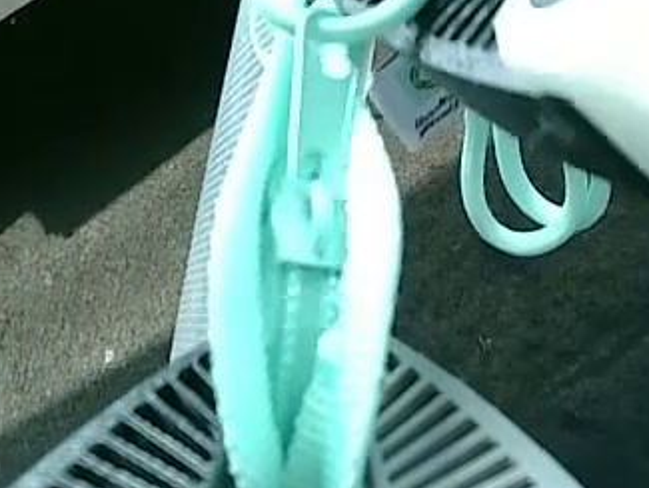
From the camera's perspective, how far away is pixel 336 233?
0.110m

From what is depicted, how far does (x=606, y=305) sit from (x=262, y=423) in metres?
0.200

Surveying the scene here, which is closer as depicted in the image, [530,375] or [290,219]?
[290,219]

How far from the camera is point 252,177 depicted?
0.111 meters

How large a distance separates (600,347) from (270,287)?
19.1cm

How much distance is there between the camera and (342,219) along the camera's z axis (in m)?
0.111

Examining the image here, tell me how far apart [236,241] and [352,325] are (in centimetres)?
1.7

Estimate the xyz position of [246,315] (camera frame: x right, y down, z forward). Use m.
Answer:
(-0.009, 0.008, 0.105)

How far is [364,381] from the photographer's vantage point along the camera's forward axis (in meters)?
0.103

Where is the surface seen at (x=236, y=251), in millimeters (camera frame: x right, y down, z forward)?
(-10, 1, 108)

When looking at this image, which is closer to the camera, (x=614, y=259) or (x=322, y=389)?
(x=322, y=389)

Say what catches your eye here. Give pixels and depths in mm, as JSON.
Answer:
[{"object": "mint pouch", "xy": [314, 261], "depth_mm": 109}]

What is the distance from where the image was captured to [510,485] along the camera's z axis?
0.295 feet

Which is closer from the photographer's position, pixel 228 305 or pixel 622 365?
pixel 228 305

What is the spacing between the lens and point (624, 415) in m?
0.265

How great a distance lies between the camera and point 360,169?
11.2cm

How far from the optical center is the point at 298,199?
11.1cm

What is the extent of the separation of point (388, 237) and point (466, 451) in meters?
0.027
